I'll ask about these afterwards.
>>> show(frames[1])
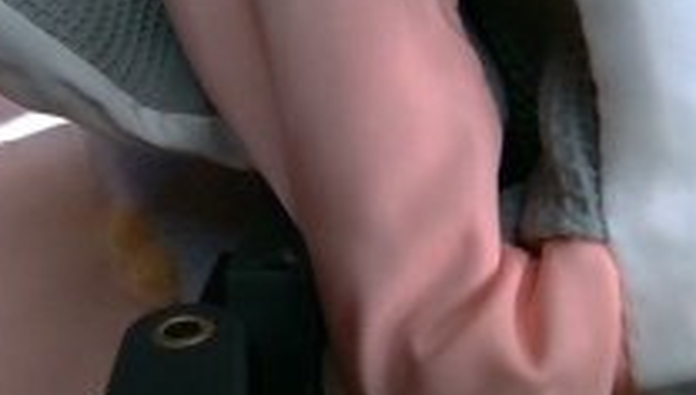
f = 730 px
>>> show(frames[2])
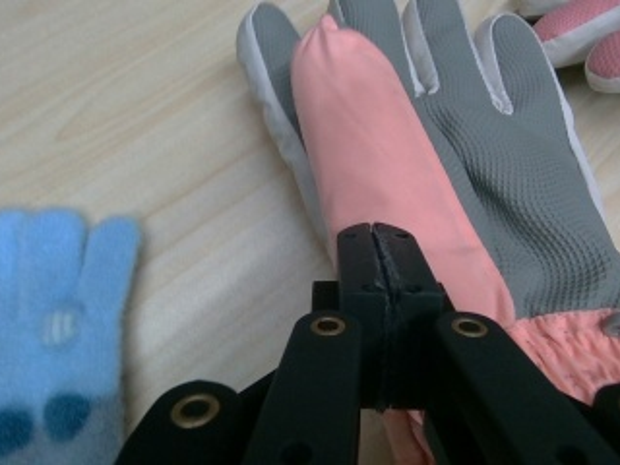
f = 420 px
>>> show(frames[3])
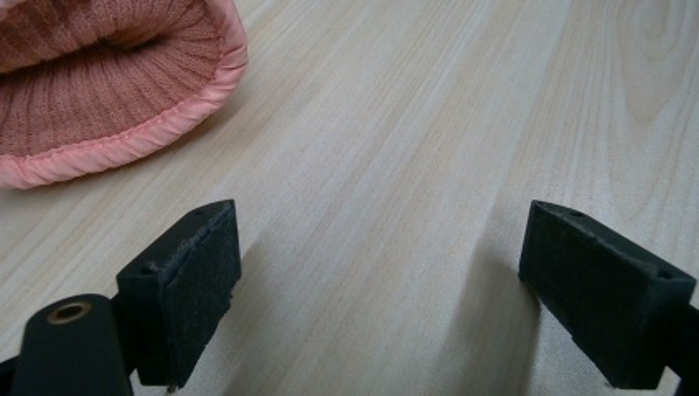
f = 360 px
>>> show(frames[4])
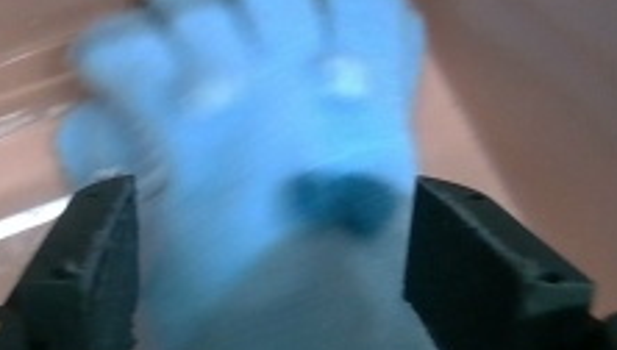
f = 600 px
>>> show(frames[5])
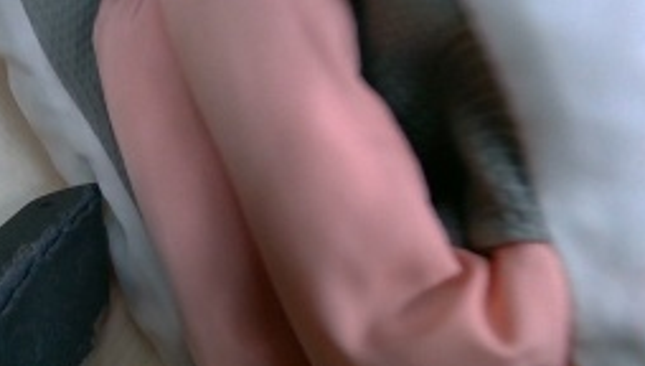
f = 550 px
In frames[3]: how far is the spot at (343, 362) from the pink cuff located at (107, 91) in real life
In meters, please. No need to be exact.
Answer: 0.10 meters.
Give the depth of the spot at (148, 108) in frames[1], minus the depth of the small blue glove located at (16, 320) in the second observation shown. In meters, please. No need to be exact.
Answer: -0.05 meters.
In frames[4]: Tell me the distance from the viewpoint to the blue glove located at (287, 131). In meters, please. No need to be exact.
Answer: 0.11 meters.
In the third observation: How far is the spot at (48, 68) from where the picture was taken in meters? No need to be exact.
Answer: 0.10 meters.
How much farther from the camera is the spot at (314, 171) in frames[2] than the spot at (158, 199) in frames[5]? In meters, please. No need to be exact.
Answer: 0.04 meters.
